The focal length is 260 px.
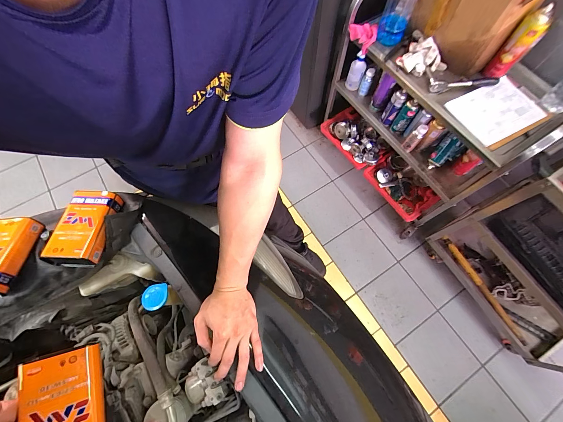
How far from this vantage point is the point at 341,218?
157.7cm

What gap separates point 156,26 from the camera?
200 mm

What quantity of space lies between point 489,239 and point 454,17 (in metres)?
0.821

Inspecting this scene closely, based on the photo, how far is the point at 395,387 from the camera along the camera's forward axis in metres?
0.597

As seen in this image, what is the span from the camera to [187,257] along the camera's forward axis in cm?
60.5

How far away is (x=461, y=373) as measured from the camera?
127.6 cm

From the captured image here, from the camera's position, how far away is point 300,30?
0.251m

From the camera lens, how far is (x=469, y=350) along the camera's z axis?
4.276 feet

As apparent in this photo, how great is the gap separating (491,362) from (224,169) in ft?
5.436

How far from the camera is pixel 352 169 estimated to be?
166.5 cm

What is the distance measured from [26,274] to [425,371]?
164.0cm

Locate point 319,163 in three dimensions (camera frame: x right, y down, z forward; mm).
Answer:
(246, -309, 1689)

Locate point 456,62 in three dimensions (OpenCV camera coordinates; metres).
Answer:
(0.650, -0.550, 0.961)

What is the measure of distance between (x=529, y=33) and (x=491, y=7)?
18.3 cm

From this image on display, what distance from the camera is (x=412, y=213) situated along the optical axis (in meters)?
1.332

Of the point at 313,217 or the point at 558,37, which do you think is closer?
the point at 558,37

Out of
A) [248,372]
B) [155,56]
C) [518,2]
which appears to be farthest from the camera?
[518,2]

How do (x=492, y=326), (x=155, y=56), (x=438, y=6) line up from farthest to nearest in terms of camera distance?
(x=492, y=326), (x=438, y=6), (x=155, y=56)

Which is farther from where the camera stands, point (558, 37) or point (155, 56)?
point (558, 37)

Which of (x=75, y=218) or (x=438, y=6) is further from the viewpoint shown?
(x=438, y=6)

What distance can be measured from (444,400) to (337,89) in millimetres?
1631

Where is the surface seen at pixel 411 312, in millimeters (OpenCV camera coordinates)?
(685, 537, 1364)

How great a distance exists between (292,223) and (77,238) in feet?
2.548
